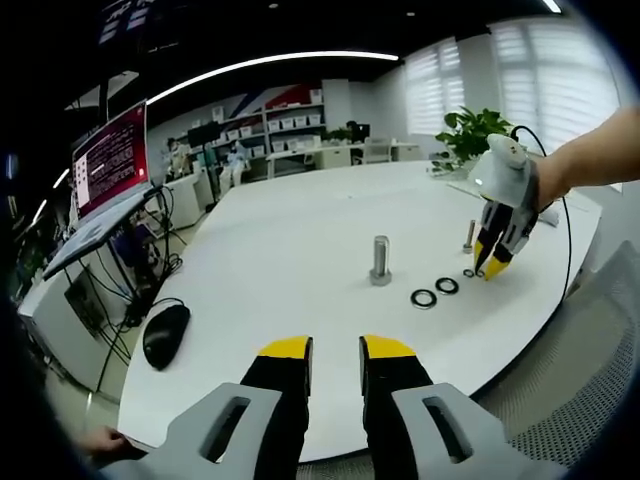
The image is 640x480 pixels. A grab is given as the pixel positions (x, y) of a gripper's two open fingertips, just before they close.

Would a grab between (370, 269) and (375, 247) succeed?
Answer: Yes

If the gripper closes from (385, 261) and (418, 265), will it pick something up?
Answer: No

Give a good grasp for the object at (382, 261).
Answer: [[363, 263], [400, 255]]

